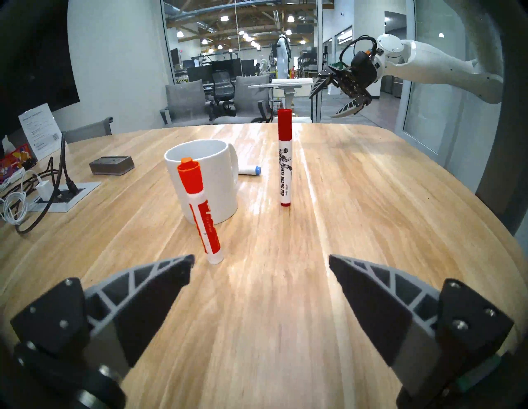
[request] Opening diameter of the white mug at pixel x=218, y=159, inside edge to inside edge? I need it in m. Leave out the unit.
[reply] 0.076
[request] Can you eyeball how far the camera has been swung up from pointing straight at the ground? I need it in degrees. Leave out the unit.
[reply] 55
